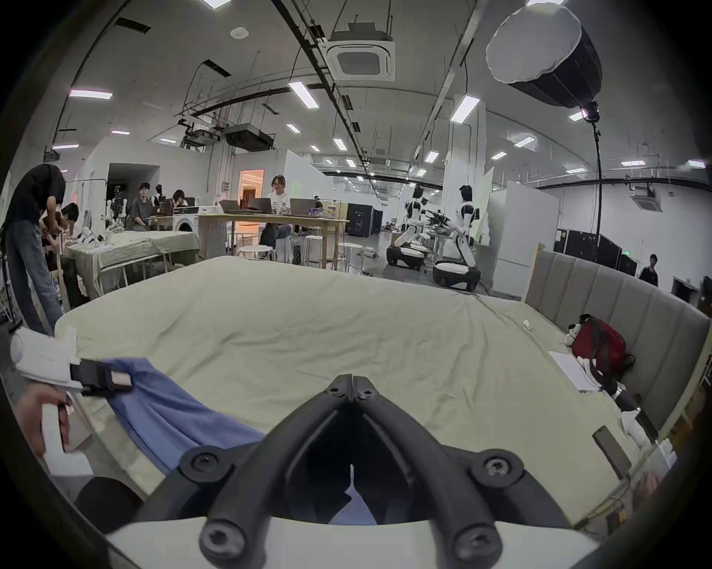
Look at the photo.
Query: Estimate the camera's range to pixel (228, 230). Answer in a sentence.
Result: Pixel (228, 230) sits about 2.71 metres away.
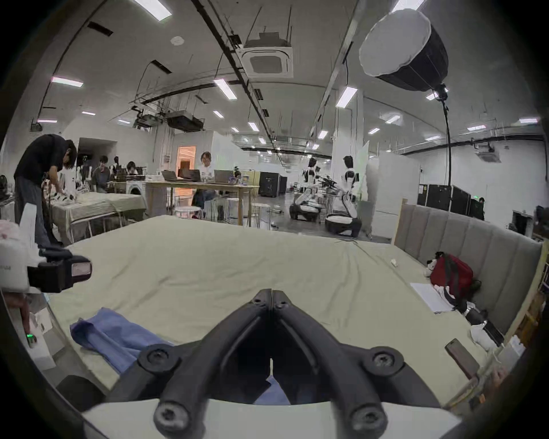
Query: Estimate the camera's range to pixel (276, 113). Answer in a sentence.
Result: Pixel (276, 113) sits about 7.61 metres away.
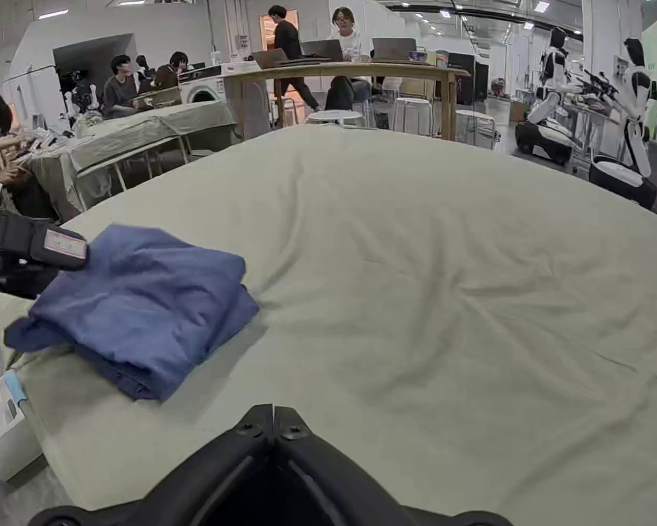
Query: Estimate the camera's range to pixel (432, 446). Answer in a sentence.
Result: Pixel (432, 446) sits about 0.18 metres away.
